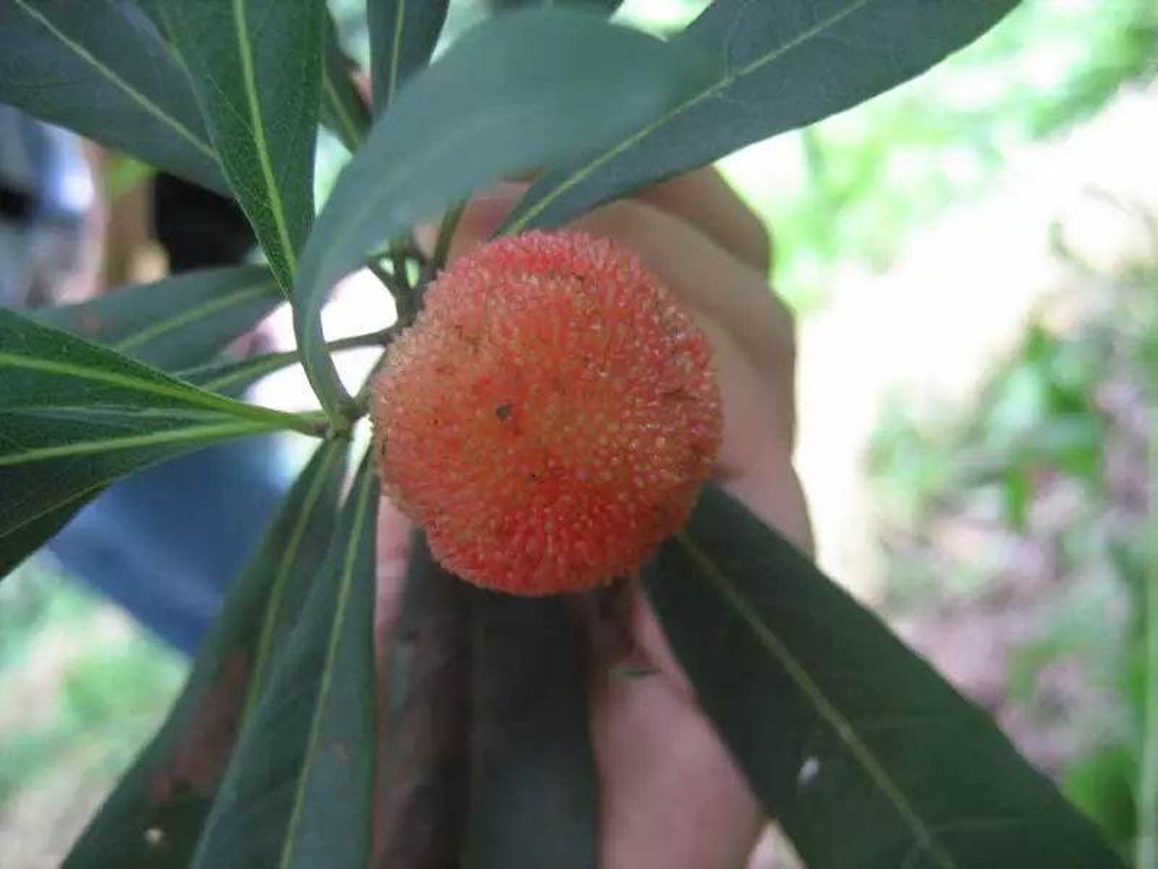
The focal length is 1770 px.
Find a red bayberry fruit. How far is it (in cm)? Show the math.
Location: (547, 414)
Edges: (507, 591), (588, 235)
Span in the image = √((588 - 507)² + (591 - 235)²) = 365 px
Physical span ≈ 2.7 cm
Distance from the camera = focal length · physical span / span in the image = 1770 · 2.7 / 365 = 13.1 cm
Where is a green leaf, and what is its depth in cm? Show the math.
Location: (479, 139)
Edges: (294, 296), (627, 29)
Span in the image = √((627 - 294)² + (296 - 29)²) = 427 px
Physical span ≈ 2.4 cm
Distance from the camera = focal length · physical span / span in the image = 1770 · 2.4 / 427 = 9.9 cm
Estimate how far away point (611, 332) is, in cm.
12.8
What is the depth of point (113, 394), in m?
0.12
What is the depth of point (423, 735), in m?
0.16
